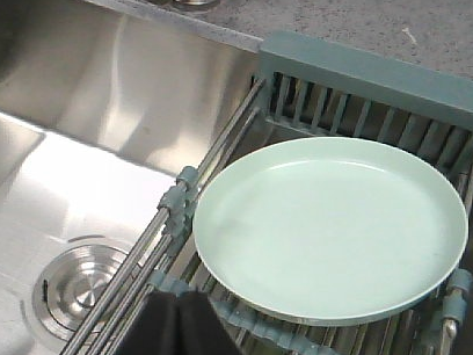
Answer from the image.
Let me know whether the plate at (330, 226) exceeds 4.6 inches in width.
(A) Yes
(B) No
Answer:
(A) Yes
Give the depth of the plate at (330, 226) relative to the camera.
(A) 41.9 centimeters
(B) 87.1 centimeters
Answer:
(A) 41.9 centimeters
